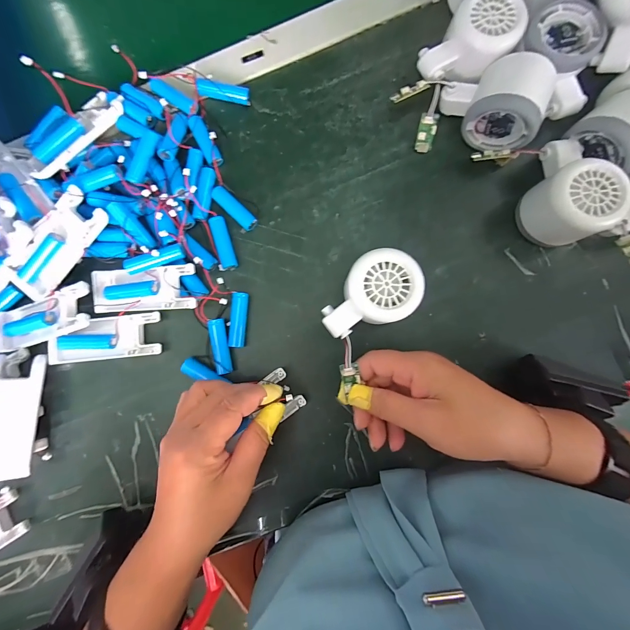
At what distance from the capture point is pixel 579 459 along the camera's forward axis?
0.214m

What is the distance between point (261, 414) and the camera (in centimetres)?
24.2

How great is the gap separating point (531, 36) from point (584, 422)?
305 mm

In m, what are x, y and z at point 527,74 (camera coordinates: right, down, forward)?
(0.173, -0.197, 0.245)

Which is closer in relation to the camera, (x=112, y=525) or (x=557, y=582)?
(x=557, y=582)

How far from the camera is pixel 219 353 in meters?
0.279

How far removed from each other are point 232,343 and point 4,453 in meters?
0.209

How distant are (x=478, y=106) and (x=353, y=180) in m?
0.117

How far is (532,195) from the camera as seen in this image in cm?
26.5

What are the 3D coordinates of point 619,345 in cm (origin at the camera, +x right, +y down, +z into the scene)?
(26.7, 2.6, 27.9)

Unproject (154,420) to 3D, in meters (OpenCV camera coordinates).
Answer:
(-0.151, 0.098, 0.290)

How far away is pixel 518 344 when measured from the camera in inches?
11.05

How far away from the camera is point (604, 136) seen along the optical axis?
0.242 m

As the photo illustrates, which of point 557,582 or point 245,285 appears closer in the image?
point 557,582

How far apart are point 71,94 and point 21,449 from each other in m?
0.327

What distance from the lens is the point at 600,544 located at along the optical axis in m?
0.188

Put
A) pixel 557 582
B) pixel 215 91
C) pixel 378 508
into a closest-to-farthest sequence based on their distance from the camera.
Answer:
pixel 557 582
pixel 378 508
pixel 215 91

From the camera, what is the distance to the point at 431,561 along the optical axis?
7.86 inches

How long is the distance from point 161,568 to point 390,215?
0.323m

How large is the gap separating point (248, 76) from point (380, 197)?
7.27 inches

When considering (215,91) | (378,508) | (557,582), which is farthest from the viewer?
(215,91)

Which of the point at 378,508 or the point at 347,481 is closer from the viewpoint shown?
the point at 378,508

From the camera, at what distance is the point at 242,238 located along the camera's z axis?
0.294m
